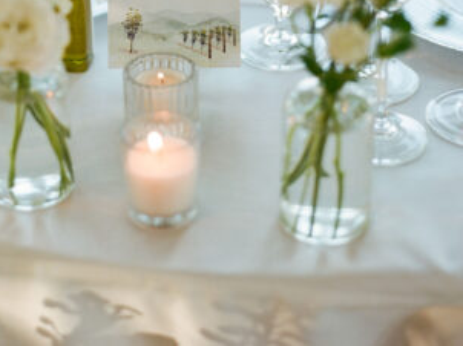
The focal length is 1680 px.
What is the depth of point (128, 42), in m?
1.26
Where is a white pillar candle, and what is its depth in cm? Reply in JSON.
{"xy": [161, 175], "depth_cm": 110.2}
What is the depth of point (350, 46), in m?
1.00
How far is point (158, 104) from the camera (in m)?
1.15
